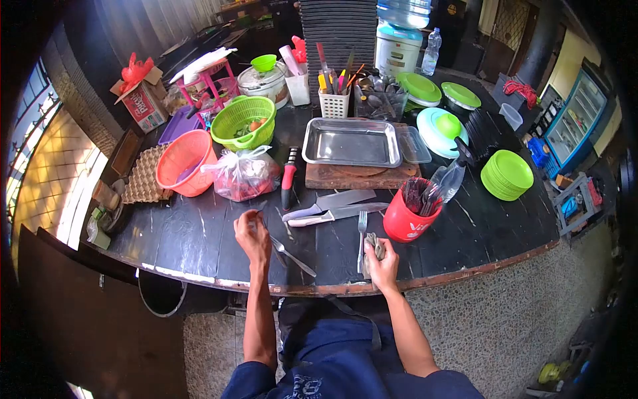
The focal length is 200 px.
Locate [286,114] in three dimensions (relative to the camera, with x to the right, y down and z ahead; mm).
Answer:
(-153, -374, 851)

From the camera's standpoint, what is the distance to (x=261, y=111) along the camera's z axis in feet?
2.483

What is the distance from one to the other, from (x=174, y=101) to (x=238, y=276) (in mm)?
1109

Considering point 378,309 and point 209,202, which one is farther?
point 209,202

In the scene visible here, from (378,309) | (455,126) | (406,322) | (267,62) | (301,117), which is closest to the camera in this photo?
(406,322)

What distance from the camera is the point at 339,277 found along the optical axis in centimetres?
50.8

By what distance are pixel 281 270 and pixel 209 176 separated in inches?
16.06

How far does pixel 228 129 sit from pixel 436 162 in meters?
0.811

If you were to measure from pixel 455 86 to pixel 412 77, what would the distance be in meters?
0.260

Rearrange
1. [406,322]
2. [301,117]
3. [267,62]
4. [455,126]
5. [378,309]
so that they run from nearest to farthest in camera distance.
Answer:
[406,322] < [378,309] < [455,126] < [267,62] < [301,117]

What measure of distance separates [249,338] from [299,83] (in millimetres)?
857

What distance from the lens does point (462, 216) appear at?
22.09 inches

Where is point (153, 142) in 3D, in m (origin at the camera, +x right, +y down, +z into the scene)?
(-0.948, -0.314, 0.835)

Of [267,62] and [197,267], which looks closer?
[197,267]

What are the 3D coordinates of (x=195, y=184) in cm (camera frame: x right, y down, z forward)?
(-42.8, -4.7, 60.1)

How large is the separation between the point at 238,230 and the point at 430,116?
2.513ft

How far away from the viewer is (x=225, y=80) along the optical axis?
742 mm

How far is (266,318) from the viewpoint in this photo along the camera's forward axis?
396mm

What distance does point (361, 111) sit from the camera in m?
0.720

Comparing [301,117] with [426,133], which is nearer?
[426,133]

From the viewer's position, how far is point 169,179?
0.618 m

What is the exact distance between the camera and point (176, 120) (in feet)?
2.960

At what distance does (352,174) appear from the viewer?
0.596 m
